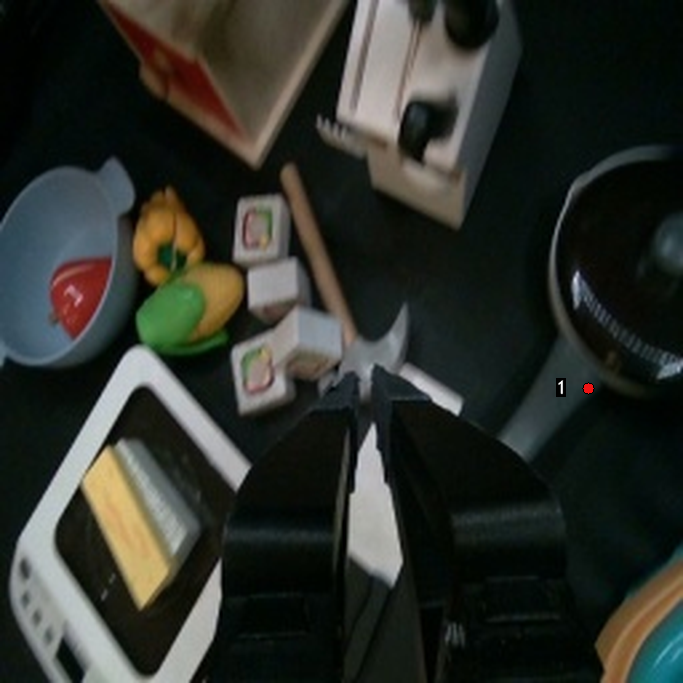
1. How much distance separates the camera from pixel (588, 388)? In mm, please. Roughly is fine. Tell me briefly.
Around 280 millimeters.
